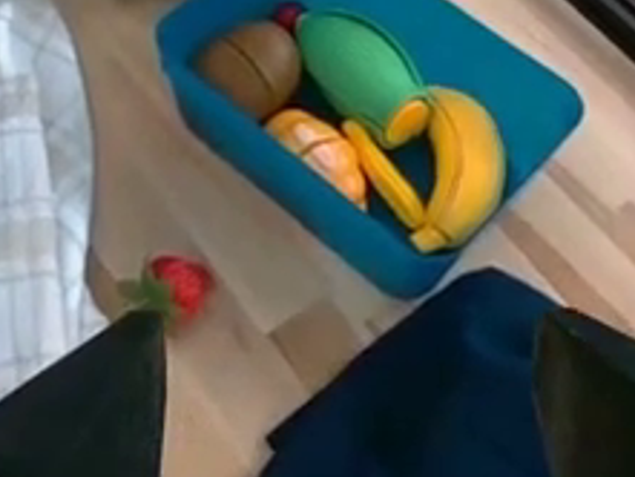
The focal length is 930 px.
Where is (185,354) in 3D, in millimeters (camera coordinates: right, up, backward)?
(-63, -55, -447)

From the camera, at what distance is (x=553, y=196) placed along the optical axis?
0.505m

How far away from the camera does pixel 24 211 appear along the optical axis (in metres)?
0.441

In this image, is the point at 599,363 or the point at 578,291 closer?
the point at 599,363

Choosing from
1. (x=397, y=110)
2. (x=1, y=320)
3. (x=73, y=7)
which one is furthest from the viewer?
(x=73, y=7)

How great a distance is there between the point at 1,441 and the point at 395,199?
1.354 feet

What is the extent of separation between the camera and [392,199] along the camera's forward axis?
0.480 metres

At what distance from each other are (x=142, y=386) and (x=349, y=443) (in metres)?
0.346

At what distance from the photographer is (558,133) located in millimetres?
460

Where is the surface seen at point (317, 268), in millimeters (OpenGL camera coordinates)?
(0, -14, -473)

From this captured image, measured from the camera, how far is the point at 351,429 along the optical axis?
0.429m

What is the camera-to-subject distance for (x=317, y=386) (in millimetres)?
445

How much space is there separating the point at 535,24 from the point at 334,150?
17.4cm

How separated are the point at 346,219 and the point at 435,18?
125 millimetres

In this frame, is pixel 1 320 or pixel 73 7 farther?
pixel 73 7

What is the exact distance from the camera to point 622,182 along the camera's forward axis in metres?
0.512

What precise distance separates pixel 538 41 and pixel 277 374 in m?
0.257

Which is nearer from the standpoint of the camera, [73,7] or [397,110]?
[397,110]

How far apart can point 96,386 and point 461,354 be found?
0.352 m

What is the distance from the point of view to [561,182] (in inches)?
20.03

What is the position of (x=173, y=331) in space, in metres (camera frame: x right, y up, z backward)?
(-0.069, -0.044, -0.450)

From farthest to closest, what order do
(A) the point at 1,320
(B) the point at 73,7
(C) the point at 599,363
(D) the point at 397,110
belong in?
(B) the point at 73,7 → (D) the point at 397,110 → (A) the point at 1,320 → (C) the point at 599,363

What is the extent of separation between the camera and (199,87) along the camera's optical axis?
0.442 m
